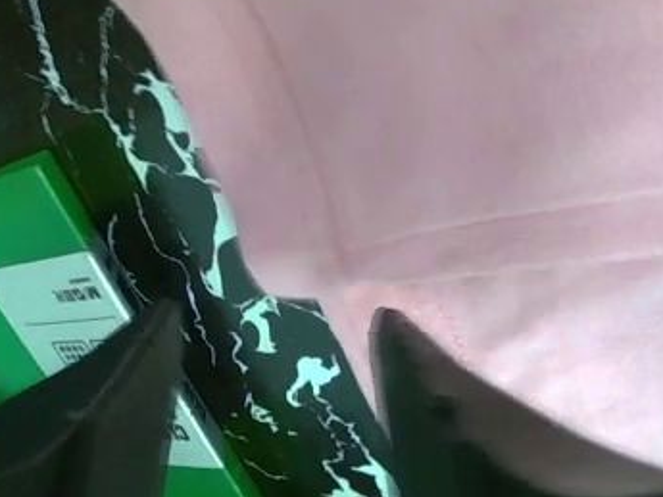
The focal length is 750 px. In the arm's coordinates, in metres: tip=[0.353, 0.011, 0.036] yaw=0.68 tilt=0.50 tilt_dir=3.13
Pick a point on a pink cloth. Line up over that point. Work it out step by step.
Pink cloth: pixel (523, 43)
Where the gripper would land: (311, 276)
Error right in the image ≈ 0.037 m
Error up in the image ≈ 0.058 m
Image right, in the arm's axes = (cos(yaw), sin(yaw)) = (cos(0.68), sin(0.68)) = (0.778, 0.629)
Image up, in the arm's axes = (-sin(yaw), cos(yaw)) = (-0.629, 0.778)
Move = error right * image right + error up * image up = 0.037 * (0.778, 0.629) + 0.058 * (-0.629, 0.778) = (-0.008, 0.068) m
Goal = tip + move = (0.353, 0.011) + (-0.008, 0.068) = (0.345, 0.079) m
Length of the move = sqrt((-0.008)^2 + 0.068^2) = 0.068 m
Already lined up (within 0.02 m)? 0.068 >= 0.02, so no
